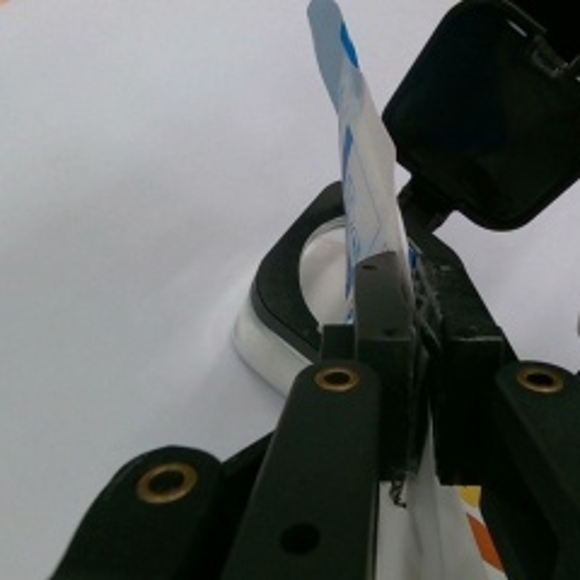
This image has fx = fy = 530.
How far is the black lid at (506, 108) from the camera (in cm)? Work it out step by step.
Physical size ≈ 7.5 cm
Edges: (427, 205), (553, 52)
Size in pixels = √((553 - 427)² + (205 - 52)²) = 198 px
Distance = focal length × physical size / size in pixels = 530 × 7.5 / 198 = 20.1 cm
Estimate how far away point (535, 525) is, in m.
0.067
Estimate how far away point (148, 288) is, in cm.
25.8
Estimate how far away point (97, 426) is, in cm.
22.9
